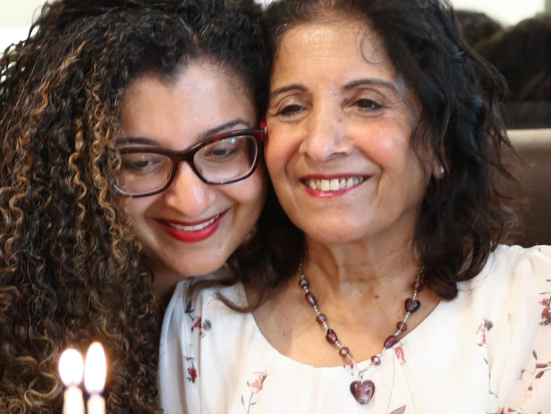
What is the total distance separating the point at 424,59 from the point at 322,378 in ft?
1.91

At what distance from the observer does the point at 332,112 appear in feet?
4.55

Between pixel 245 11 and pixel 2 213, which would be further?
pixel 245 11

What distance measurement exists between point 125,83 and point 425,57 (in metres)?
0.51

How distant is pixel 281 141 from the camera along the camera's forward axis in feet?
4.72

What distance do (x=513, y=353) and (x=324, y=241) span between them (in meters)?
0.36

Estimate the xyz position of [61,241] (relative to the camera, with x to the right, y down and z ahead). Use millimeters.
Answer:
(-363, 58, 1381)

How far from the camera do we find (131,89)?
1.42 metres

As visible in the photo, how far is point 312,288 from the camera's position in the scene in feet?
5.25

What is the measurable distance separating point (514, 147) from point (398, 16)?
0.61 meters

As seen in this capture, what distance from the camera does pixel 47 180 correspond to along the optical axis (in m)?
1.39

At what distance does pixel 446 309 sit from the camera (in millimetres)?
1497

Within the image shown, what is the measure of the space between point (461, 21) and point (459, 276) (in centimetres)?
116

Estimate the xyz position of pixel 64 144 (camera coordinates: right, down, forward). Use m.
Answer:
(-0.35, -0.11, 1.37)

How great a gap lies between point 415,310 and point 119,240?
1.80 feet

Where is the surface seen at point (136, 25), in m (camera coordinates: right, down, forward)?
(-0.24, -0.31, 1.41)

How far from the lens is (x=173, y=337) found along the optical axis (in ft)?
5.35

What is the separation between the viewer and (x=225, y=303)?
5.26 feet

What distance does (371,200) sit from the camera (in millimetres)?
1410
